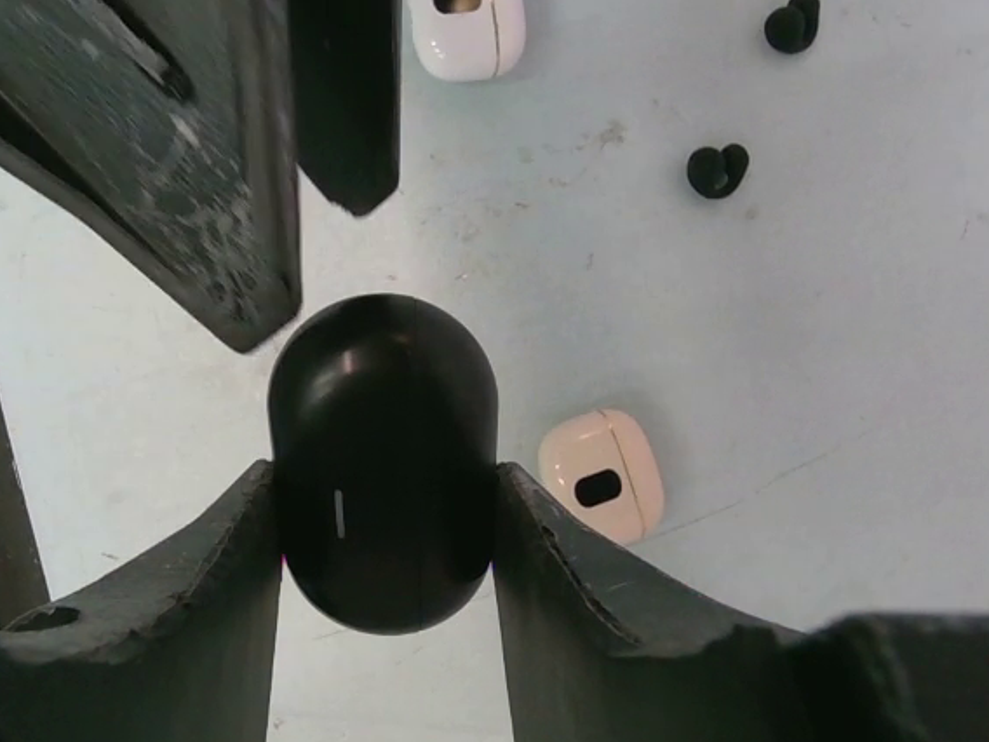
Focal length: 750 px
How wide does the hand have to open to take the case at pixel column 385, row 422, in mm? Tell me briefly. The case at pixel column 385, row 422 measures 40 millimeters across.
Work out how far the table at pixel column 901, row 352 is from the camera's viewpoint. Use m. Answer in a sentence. The estimated depth of the table at pixel column 901, row 352 from the camera is 0.335 meters.
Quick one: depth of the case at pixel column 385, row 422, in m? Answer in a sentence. Relative to the camera, the case at pixel column 385, row 422 sits at a depth of 0.125 meters.
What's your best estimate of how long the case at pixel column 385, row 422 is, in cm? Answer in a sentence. From one end to the other, the case at pixel column 385, row 422 is roughly 6.4 centimeters.
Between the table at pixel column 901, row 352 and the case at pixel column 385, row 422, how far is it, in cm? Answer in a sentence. The distance of the case at pixel column 385, row 422 from the table at pixel column 901, row 352 is about 31.2 centimeters.
